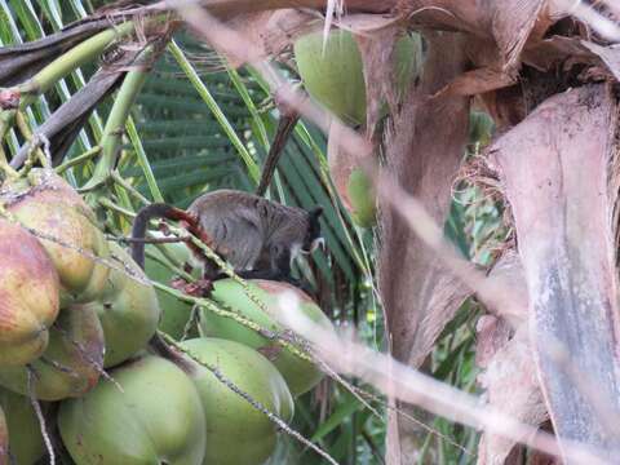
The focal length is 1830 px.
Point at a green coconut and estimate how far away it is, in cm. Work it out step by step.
Location: (255, 313)
Edge pixels: (215, 284), (322, 375)
Span in pixels = √((322 - 215)² + (375 - 284)²) = 140 px
Actual span ≈ 21.1 cm
Depth = focal length · actual span / span in pixels = 1830 · 21.1 / 140 = 275.8 cm
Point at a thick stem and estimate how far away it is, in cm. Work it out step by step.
Location: (119, 120)
Edge pixels: (94, 185), (147, 47)
Span in pixels = √((147 - 94)² + (185 - 47)²) = 148 px
Actual span ≈ 21.7 cm
Depth = focal length · actual span / span in pixels = 1830 · 21.7 / 148 = 268.3 cm
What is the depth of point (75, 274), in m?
2.179
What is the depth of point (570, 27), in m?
2.468
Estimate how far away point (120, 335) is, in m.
2.383
